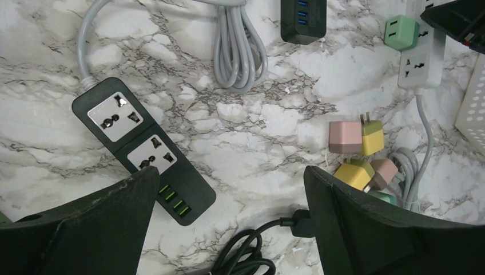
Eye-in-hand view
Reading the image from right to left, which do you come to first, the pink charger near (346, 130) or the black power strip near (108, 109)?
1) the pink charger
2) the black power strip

1

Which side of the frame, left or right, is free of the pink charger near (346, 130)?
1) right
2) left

2

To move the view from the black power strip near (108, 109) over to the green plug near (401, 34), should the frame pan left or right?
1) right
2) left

1

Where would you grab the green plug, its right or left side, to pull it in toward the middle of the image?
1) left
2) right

1

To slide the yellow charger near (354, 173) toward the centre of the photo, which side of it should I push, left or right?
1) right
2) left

1

